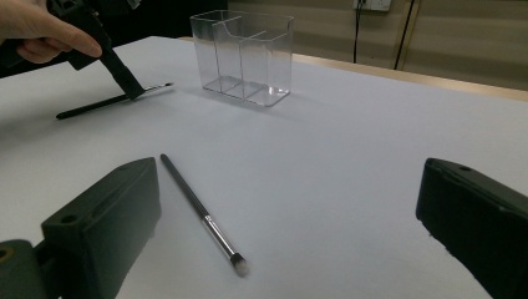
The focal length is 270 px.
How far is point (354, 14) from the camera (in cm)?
135.9
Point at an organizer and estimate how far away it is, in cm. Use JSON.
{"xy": [243, 40], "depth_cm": 31.9}
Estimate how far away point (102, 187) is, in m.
0.067
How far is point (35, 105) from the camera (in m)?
0.384
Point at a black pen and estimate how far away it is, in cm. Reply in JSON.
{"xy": [239, 263], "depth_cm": 17.3}
